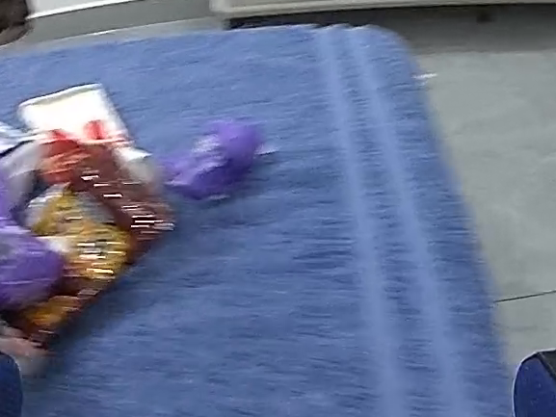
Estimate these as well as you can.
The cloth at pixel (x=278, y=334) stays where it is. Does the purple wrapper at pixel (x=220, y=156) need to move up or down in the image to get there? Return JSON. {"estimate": "down"}
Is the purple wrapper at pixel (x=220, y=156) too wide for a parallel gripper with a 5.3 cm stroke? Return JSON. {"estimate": false}
